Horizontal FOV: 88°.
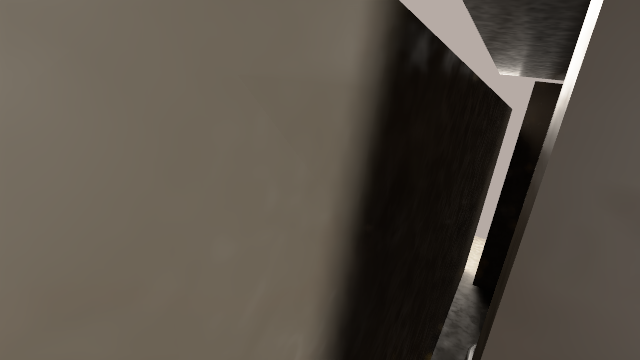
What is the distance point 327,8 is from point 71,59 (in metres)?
0.098

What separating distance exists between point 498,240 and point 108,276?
287.0 centimetres

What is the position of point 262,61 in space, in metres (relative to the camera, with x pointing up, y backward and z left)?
(0.040, -0.111, 0.019)

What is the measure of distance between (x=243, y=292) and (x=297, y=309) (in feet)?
0.192

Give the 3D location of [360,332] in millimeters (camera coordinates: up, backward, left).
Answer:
(-148, -322, -39)

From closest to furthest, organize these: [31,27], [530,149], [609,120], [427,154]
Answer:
[31,27] → [609,120] → [427,154] → [530,149]

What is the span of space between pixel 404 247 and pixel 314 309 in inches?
8.50

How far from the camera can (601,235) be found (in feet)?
0.371

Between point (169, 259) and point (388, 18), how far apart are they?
0.167m

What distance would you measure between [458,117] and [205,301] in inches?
18.01

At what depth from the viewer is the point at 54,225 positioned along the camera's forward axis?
0.071m

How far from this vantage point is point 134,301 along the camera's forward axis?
0.093m

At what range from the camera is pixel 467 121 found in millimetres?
575

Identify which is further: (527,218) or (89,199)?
(527,218)

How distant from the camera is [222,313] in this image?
0.128m

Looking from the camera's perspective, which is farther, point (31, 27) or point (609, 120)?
point (609, 120)

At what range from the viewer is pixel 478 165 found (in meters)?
1.067

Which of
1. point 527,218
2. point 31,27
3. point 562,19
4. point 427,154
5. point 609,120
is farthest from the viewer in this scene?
point 562,19

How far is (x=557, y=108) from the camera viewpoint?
14.4cm

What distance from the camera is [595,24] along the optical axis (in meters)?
0.106

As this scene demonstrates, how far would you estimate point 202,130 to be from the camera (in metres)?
0.097

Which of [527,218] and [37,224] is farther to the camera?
[527,218]

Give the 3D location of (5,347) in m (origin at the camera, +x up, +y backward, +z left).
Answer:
(-0.035, -0.069, 0.065)
